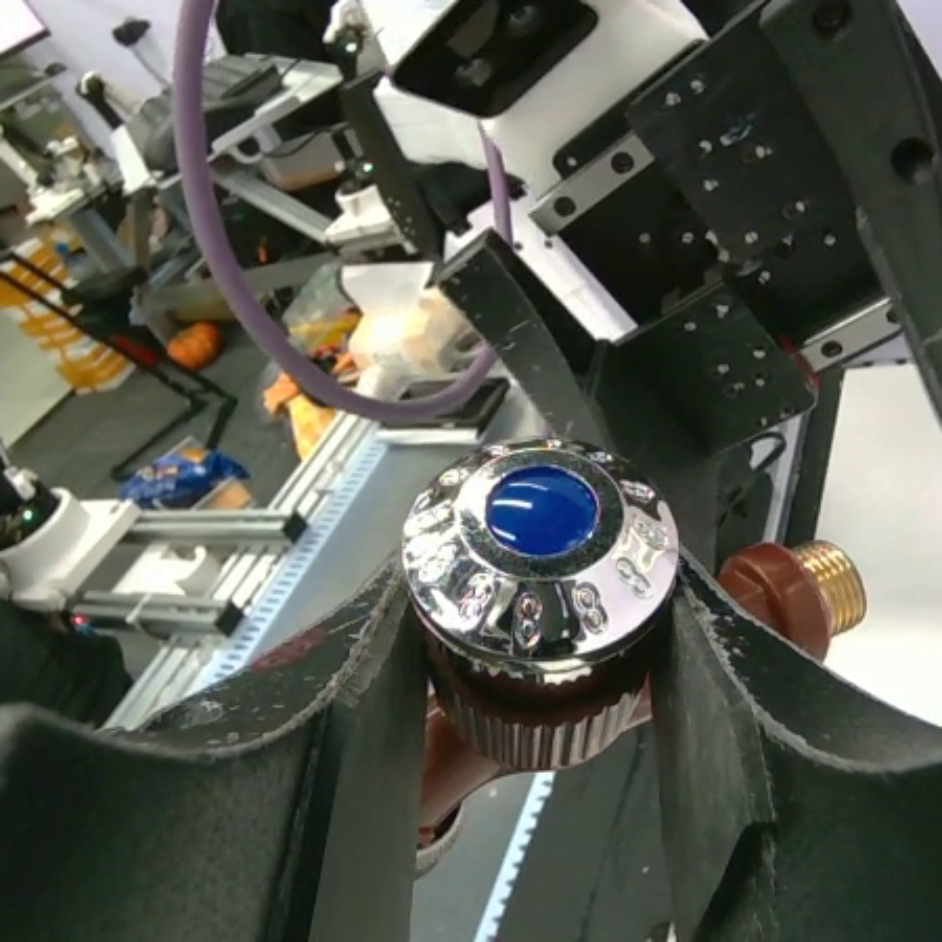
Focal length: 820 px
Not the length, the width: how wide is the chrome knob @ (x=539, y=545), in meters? I'd estimate 0.036 m.
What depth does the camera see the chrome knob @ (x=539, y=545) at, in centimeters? Looks like 11.5 cm.
